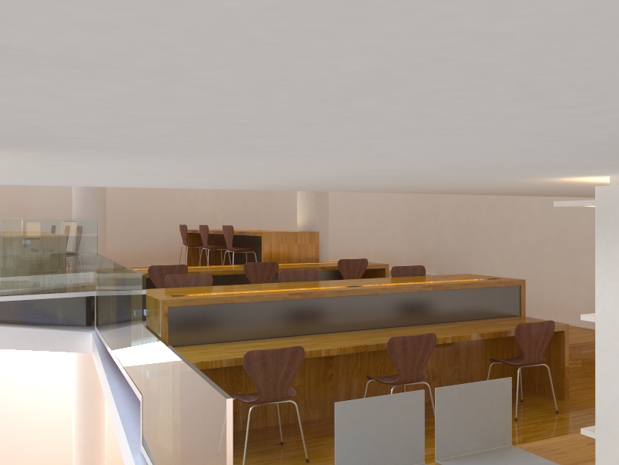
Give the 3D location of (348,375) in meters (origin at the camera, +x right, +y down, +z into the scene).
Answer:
(0.29, 1.06, 5.06)

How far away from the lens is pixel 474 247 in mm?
8592

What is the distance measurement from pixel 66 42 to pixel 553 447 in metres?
3.32

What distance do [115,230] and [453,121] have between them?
1068cm

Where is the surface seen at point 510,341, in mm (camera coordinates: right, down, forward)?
(1702, 921, 5770)

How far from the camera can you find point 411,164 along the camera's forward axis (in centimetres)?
150

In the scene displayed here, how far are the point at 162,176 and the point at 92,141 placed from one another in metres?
0.85

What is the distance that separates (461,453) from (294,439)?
1593mm

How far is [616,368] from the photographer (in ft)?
6.08

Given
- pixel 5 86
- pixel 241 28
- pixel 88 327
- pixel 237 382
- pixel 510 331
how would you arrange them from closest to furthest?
pixel 241 28
pixel 5 86
pixel 237 382
pixel 510 331
pixel 88 327

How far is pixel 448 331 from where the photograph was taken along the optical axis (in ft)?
16.7

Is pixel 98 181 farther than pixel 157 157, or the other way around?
pixel 98 181

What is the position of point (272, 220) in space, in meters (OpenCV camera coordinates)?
(-0.65, -0.21, 12.25)

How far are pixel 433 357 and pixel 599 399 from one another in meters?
3.55

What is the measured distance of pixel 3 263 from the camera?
6.86 m

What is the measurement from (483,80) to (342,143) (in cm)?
50

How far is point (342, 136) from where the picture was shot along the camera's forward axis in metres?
1.01

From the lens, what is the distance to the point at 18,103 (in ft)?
2.39

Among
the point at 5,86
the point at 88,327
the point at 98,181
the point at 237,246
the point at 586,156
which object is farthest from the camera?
the point at 237,246

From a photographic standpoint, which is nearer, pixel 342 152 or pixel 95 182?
pixel 342 152

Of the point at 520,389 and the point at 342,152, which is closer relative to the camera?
the point at 342,152

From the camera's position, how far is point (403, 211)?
32.8ft

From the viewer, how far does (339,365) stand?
5019mm
